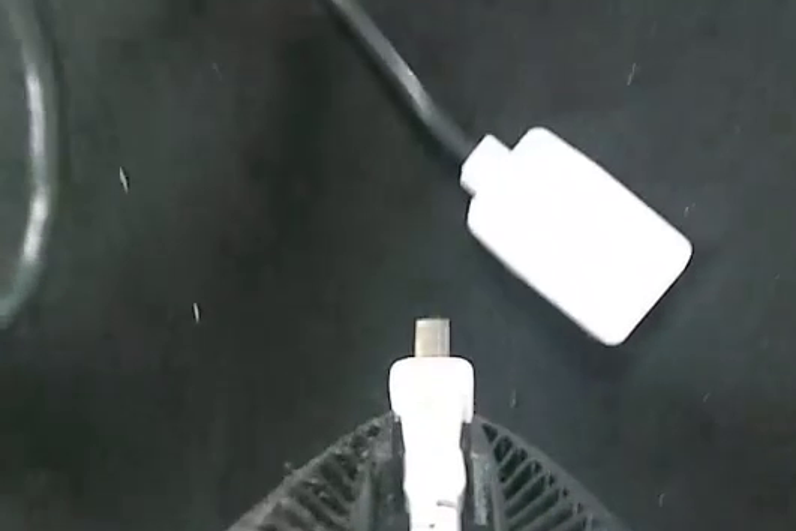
Q: Measure the width of the white outlet socket from the image. I need it in cm. Leave out the unit.
A: 3.2
Q: The white outlet socket length, in cm? Leave out the unit.
A: 5.7
Q: Guess how far the white two-prong plug is from the lens. I need it in cm. Leave out the unit.
A: 12.6
Q: For this image, determine the depth of the white outlet socket. I need it in cm. Leave out the unit.
A: 15.8
